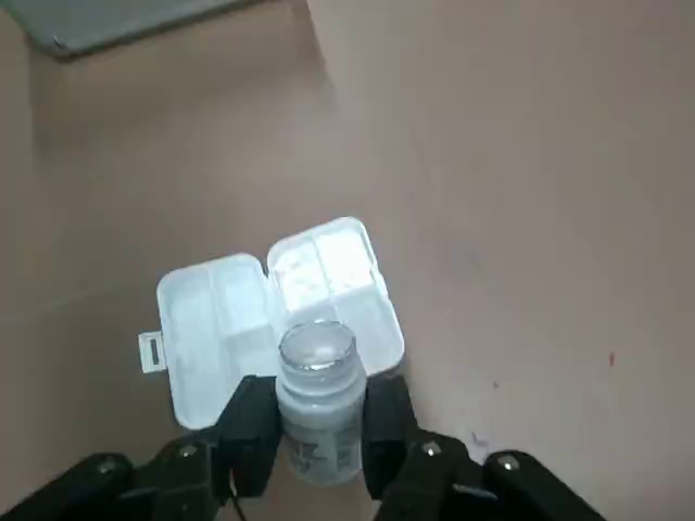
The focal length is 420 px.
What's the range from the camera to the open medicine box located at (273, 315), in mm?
290 millimeters
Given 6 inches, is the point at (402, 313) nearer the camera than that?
no
